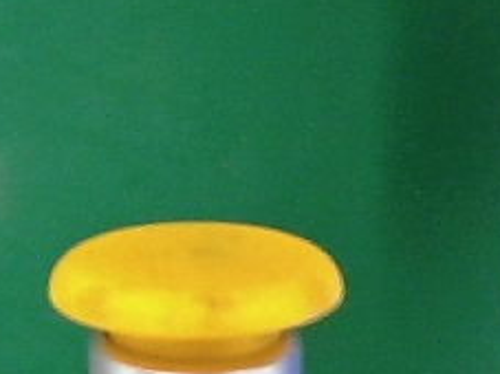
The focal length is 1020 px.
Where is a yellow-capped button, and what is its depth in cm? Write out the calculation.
Location: (201, 295)
Endpoints: (49, 297), (342, 297)
Span in the image = 342 - 49 = 293 px
Real span ~ 4.5 cm
Depth = focal length * real span / span in the image = 1020 * 4.5 / 293 = 15.7 cm
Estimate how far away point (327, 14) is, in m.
0.268
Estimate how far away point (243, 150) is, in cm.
27.4
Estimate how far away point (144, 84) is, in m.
0.270
